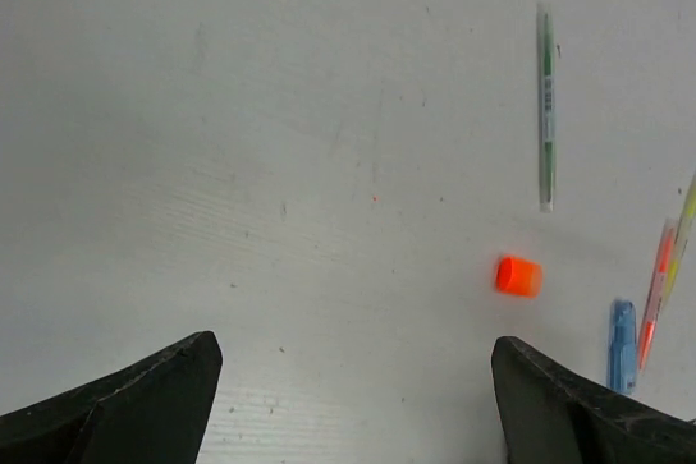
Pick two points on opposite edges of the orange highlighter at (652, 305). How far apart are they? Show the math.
Real span ≈ 14.8 cm
Edges: (639, 368), (672, 219)
Span in the image = sqrt((672 - 639)^2 + (368 - 219)^2) = 153 px
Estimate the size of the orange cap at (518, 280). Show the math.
Real span ≈ 2.7 cm
Edges: (516, 295), (522, 258)
Span in the image = sqrt((522 - 516)^2 + (295 - 258)^2) = 37 px
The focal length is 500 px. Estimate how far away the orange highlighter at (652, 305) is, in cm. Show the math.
Distance from the camera = focal length * real span / span in the image = 500 * 14.8 / 153 = 48.4 cm
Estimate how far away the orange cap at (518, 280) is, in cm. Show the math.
Distance from the camera = focal length * real span / span in the image = 500 * 2.7 / 37 = 36.5 cm
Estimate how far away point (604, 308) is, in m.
0.44
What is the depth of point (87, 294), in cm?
23.9
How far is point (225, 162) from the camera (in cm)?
26.7
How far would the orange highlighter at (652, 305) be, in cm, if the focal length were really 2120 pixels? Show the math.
Distance from the camera = focal length * real span / span in the image = 2120 * 14.8 / 153 = 205.1 cm
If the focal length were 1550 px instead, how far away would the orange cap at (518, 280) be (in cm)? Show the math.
Distance from the camera = focal length * real span / span in the image = 1550 * 2.7 / 37 = 113.1 cm
